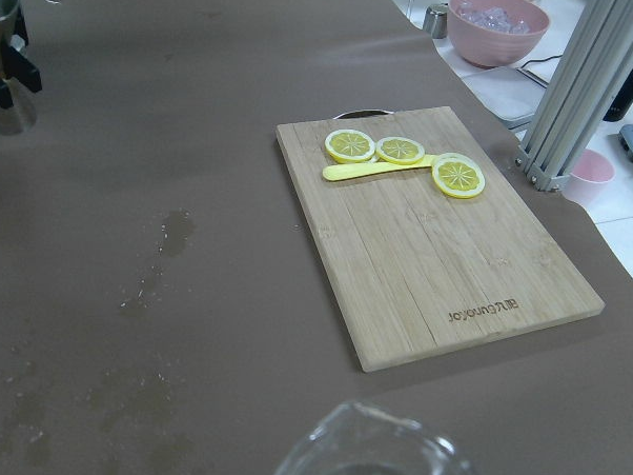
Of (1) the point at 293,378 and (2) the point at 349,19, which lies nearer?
(1) the point at 293,378

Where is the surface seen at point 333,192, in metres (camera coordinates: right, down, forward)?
(0.019, -0.049, 0.522)

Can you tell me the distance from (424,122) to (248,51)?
0.999 feet

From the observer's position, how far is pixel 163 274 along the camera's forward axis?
1.499 feet

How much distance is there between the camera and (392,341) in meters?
0.405

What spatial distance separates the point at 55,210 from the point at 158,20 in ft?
1.423

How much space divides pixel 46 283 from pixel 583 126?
1.773 ft

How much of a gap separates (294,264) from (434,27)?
2.537 feet

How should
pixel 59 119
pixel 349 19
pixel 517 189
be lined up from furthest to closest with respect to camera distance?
pixel 349 19
pixel 59 119
pixel 517 189

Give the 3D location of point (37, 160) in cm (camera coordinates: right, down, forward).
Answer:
(-31.3, -8.6, 54.8)

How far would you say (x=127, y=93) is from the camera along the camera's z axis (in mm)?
649

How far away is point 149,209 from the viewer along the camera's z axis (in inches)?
20.13

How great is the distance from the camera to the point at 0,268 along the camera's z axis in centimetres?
44.8

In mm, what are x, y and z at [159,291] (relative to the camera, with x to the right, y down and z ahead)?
(-143, 49, 444)

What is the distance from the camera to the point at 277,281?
18.12 inches

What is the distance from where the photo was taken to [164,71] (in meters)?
0.691

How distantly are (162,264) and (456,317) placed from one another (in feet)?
0.906

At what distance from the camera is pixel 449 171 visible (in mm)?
542

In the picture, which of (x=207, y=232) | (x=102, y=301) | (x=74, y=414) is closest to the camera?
(x=74, y=414)

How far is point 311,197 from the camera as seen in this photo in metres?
0.514

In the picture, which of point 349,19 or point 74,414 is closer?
point 74,414

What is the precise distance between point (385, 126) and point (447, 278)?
0.237 metres

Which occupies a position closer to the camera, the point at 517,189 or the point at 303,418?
the point at 303,418
